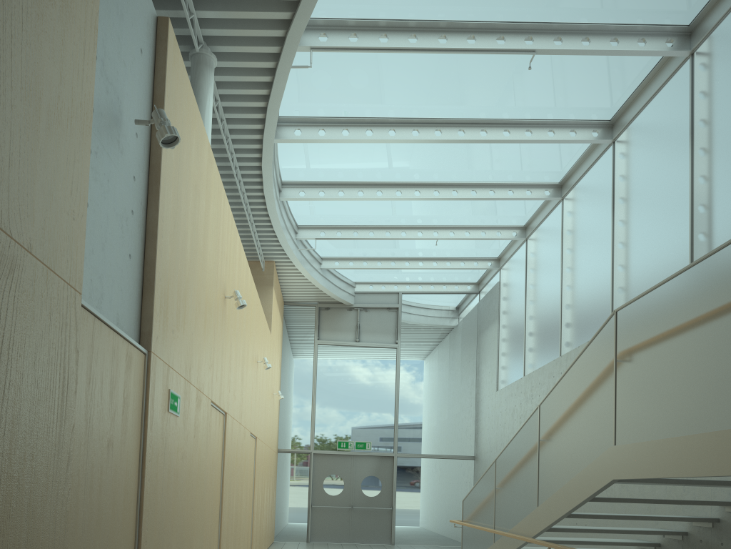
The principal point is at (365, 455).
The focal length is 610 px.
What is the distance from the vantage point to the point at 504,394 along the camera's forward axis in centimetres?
1238

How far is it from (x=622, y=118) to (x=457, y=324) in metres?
7.16

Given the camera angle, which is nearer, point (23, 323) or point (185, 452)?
point (23, 323)

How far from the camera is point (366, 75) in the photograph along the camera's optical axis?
684 cm

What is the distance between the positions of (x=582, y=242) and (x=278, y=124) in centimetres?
460

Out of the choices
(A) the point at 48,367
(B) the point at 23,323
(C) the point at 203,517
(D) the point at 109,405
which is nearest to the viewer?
(B) the point at 23,323

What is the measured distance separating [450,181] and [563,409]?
5660 mm

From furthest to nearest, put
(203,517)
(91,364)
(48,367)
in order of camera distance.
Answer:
(203,517) > (91,364) > (48,367)

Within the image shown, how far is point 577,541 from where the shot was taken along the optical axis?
6.46 m

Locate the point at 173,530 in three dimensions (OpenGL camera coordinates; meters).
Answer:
(-1.36, -0.53, -4.30)

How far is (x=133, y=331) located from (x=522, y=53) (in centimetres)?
527

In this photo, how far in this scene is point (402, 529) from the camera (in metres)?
14.4

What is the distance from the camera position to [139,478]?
353 cm

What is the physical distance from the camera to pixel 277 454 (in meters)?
14.1

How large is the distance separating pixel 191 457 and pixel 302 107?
198 inches

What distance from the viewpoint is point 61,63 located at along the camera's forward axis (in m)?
2.27

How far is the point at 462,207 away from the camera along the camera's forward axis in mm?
10470

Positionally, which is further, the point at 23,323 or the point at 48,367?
the point at 48,367

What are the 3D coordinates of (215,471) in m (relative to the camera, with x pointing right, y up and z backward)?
(-1.51, -0.15, -6.12)

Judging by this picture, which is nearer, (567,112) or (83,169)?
(83,169)

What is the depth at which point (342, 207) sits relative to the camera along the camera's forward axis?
1033cm

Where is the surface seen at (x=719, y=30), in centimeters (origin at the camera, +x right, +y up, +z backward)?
(344, 413, -589)

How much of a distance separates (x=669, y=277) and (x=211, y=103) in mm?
4322
